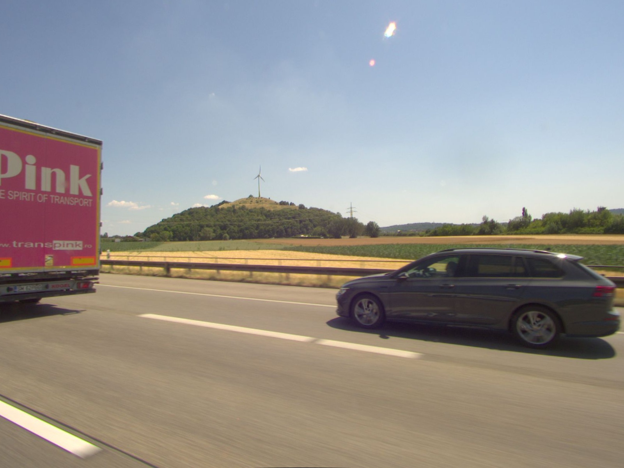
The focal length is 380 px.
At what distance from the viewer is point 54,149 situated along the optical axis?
24.6 feet

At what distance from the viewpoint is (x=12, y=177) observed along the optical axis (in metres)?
6.83

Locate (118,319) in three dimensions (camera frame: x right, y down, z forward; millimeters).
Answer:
(-4121, 1742, 7984)

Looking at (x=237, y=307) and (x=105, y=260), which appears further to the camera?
(x=237, y=307)

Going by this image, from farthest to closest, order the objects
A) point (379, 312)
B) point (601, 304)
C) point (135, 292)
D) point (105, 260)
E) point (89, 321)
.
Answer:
point (135, 292) > point (105, 260) > point (89, 321) > point (379, 312) > point (601, 304)

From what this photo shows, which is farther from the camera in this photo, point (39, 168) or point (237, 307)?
point (237, 307)

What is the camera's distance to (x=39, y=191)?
727 cm

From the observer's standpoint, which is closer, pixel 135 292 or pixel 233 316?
pixel 233 316

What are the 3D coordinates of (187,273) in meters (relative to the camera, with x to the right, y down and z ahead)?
(-6.31, 1.94, 19.01)

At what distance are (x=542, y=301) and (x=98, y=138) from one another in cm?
889

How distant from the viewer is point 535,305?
18.9 feet

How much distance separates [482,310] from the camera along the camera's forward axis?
608 centimetres

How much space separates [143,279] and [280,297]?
9.11 m

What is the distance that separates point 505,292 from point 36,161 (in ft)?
28.3

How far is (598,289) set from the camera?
5.47 m

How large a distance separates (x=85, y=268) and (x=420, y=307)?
677 cm

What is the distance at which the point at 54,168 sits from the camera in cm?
747

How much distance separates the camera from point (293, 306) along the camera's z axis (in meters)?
9.71

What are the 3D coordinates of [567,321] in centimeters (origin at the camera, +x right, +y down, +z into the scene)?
(372, 123, 568)

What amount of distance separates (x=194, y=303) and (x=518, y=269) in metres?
7.75

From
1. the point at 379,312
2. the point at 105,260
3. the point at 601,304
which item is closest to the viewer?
the point at 601,304

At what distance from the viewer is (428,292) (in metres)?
6.54

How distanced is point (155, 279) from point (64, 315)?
9836 millimetres
